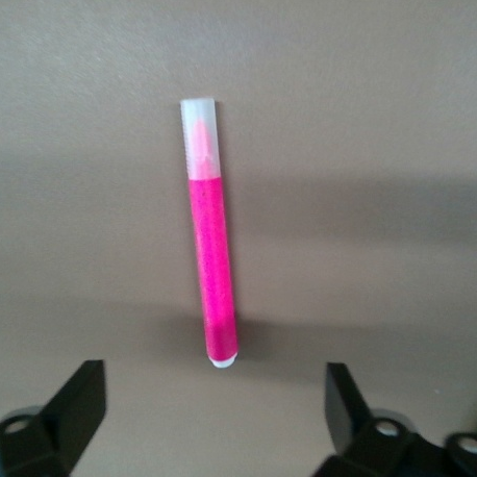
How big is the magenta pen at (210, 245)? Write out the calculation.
Real size ≈ 13.4 cm
Edges: (197, 99), (222, 367)
Size in pixels = √((222 - 197)² + (367 - 99)²) = 269 px
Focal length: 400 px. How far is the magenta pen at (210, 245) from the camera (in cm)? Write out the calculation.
Distance = focal length · real size / size in pixels = 400 · 13.4 / 269 = 19.9 cm
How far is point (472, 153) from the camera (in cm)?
18.2
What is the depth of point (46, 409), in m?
0.117
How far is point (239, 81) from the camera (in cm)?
18.4
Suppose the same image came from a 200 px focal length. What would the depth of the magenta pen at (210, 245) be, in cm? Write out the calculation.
Distance = focal length · real size / size in pixels = 200 · 13.4 / 269 = 10.0 cm
